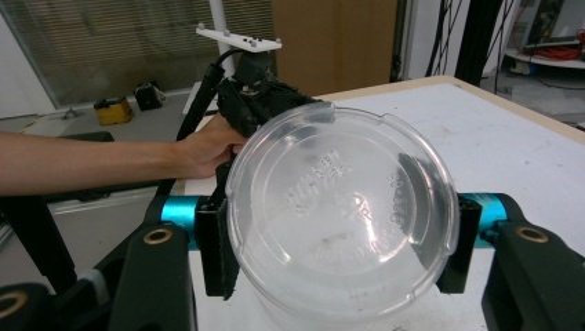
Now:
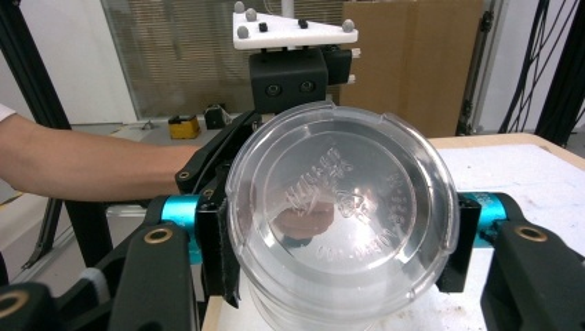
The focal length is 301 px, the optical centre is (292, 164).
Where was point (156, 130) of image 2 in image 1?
[81, 117]
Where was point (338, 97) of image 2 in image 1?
[274, 62]
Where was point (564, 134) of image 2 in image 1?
[477, 77]
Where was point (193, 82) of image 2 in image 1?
[116, 60]
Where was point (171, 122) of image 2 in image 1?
[98, 107]
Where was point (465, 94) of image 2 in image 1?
[393, 49]
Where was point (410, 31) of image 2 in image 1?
out of view
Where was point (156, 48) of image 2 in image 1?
[63, 25]
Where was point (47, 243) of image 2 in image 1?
out of view
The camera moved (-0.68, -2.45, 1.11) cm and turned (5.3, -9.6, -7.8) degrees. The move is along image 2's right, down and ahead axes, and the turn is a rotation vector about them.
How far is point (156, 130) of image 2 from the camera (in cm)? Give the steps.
Same point in image 1: (81, 117)
Lens distortion: small
Without the rotation = (81, 117) rotated by (-5.3, 9.6, 7.8) degrees = (156, 126)
Shift in y = 126 - 130 = -4 px, too small to triangulate
Estimated depth ≈ 237.6 cm
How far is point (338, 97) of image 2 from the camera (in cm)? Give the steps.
Same point in image 1: (274, 62)
Lens distortion: small
Without the rotation = (274, 62) rotated by (-5.3, 9.6, 7.8) degrees = (336, 93)
Shift in y = 93 - 97 = -4 px, too small to triangulate
Estimated depth ≈ 179.2 cm
